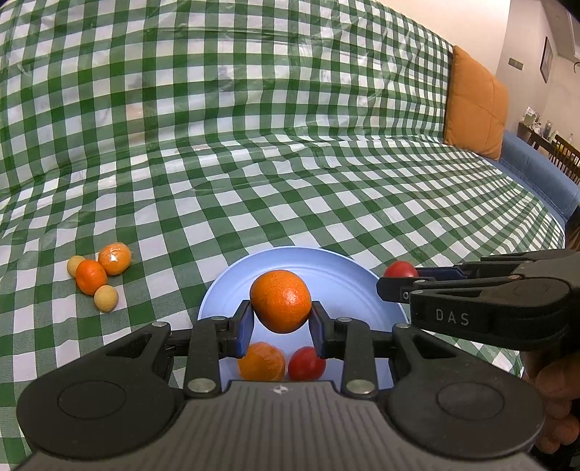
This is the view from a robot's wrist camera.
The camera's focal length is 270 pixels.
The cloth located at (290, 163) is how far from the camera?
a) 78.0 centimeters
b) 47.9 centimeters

b

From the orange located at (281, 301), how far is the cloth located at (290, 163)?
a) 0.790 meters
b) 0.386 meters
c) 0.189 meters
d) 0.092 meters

b

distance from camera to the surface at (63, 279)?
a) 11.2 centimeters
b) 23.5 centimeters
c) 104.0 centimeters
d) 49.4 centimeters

b

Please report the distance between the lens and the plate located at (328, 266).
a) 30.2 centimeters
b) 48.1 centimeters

a

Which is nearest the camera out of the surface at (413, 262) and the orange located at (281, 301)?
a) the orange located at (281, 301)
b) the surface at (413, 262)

a

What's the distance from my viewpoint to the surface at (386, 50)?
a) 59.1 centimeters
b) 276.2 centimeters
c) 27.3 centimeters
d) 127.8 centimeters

a

